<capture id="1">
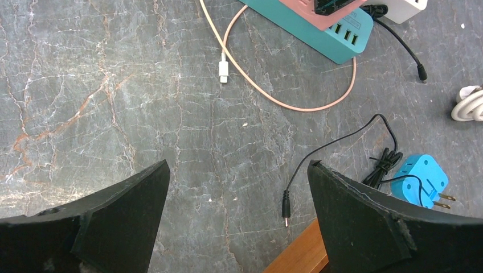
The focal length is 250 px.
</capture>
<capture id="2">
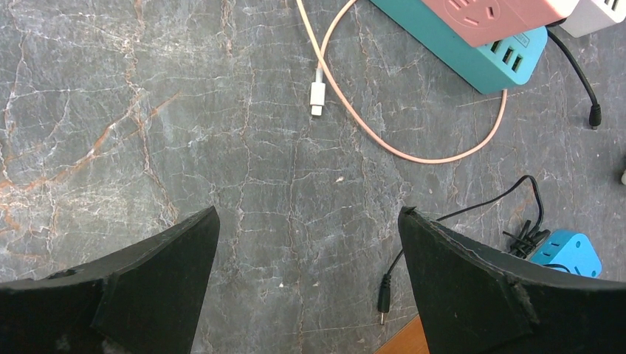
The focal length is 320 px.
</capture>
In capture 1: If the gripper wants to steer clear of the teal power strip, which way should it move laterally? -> Left
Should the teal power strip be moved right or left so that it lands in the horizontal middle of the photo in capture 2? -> Left
